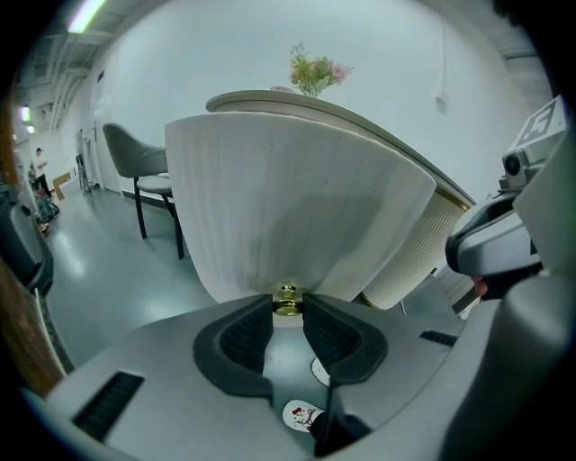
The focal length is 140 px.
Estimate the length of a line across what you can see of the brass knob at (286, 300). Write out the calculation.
Actual span ≈ 1.9 cm
Endpoints: (275, 300), (300, 300)
Span in pixels = 300 − 275 = 25 px
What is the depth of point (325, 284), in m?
0.10
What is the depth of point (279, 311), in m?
0.10
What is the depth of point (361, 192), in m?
0.07
